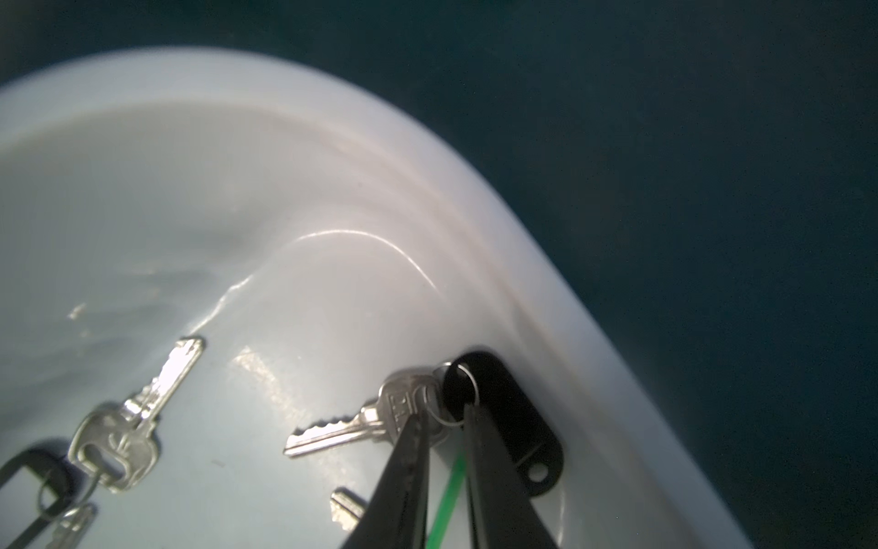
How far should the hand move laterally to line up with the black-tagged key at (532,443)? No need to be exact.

Should be 22mm to the right.

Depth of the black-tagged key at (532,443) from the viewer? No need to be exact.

Estimated at 88mm.

